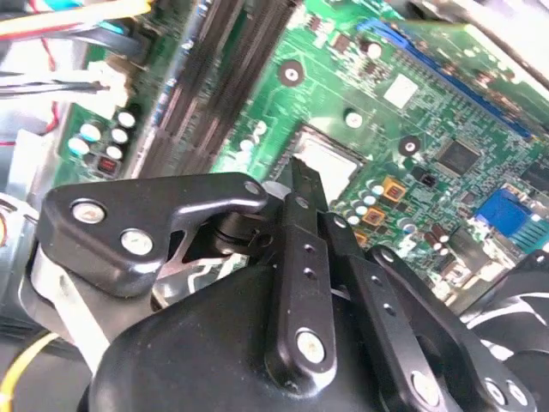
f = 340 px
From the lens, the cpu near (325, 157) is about 175 mm away.
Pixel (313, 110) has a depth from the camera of 167 mm.
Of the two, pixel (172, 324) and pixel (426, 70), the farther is pixel (426, 70).
